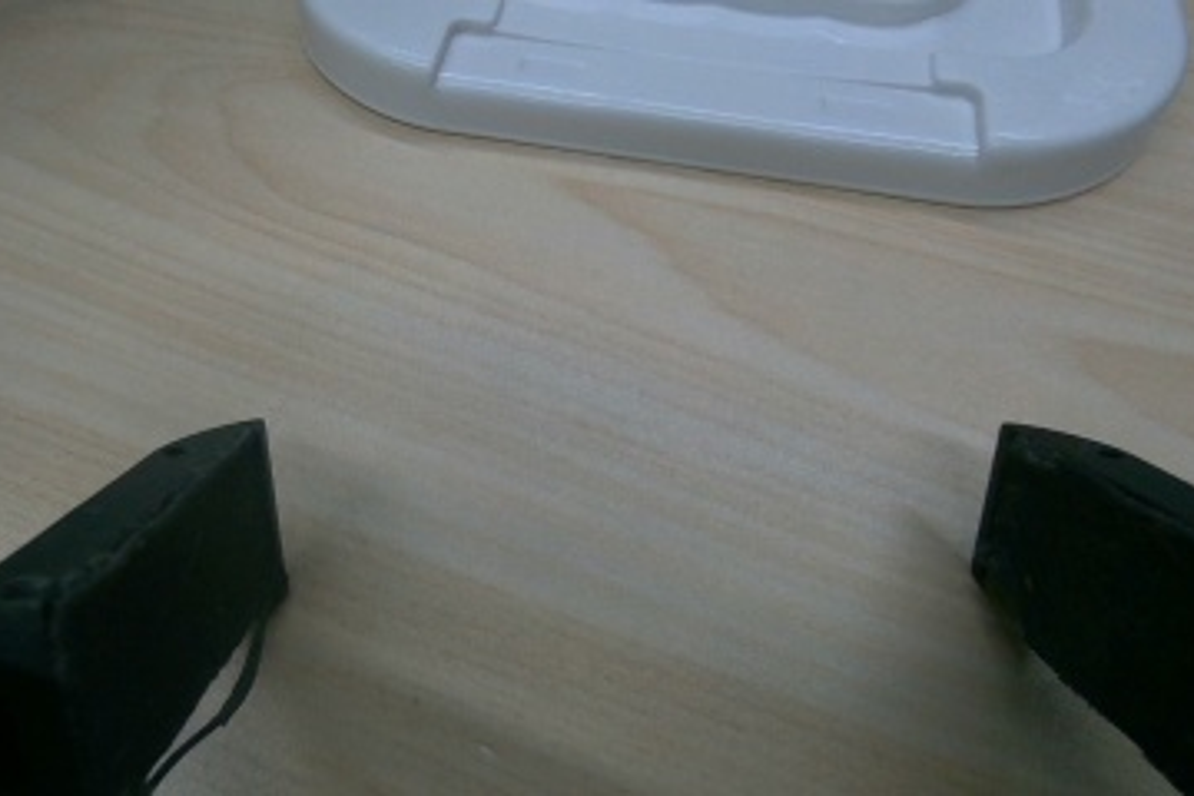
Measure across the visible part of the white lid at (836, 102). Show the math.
Actual size ≈ 13.9 cm
Endpoints: (363, 102), (1165, 102)
Apparent size = 1165 - 363 = 802 px
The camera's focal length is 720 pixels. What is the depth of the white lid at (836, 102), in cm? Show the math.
Distance from the camera = focal length × actual size / apparent size = 720 × 13.9 / 802 = 12.5 cm
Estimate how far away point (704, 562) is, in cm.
9.7
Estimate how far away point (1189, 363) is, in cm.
11.1
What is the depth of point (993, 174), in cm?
12.1
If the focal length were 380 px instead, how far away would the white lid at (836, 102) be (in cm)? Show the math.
Distance from the camera = focal length × actual size / apparent size = 380 × 13.9 / 802 = 6.6 cm
